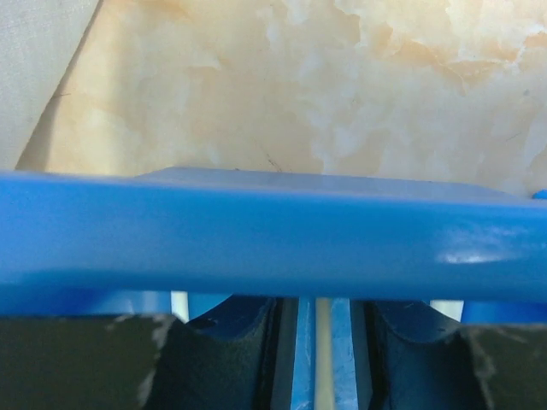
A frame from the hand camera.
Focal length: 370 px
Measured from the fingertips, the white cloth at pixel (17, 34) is 12.0 cm away.
